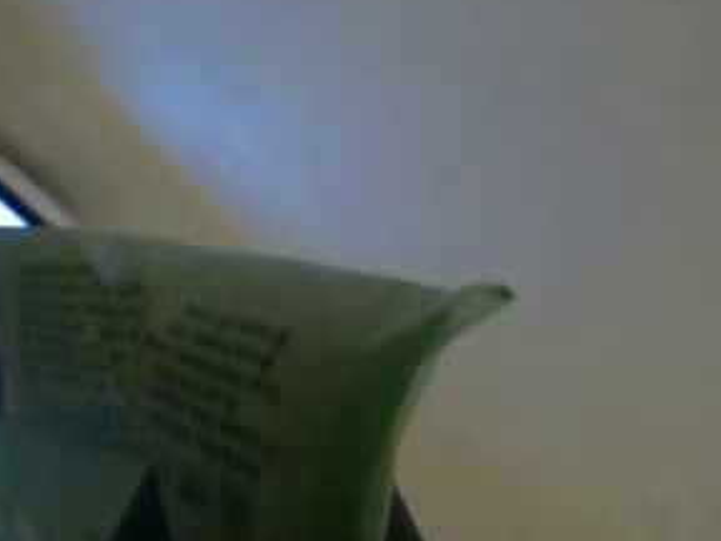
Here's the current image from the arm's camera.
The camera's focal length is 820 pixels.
Which has more distance from the camera: pixel (429, 221) or pixel (354, 51)?
Answer:
Pixel (429, 221)
How far into the scene is pixel (141, 6), counting from the camera (cm)?
Answer:
24.2 cm
Give the depth of pixel (306, 33) relative to the camera. (in cm)
Answer:
23.6 cm
What is the depth value of pixel (594, 299) (cm)?
Answer:
28.1 cm
Measure pixel (429, 221) to pixel (637, 136), straight line. (in cm)
Answer:
7.0 cm
What's the range from the camera to pixel (637, 136) (cm)?
Answer:
23.6 cm
How far from the camera would you say pixel (456, 136) is (cm)?
Answer:
24.9 cm
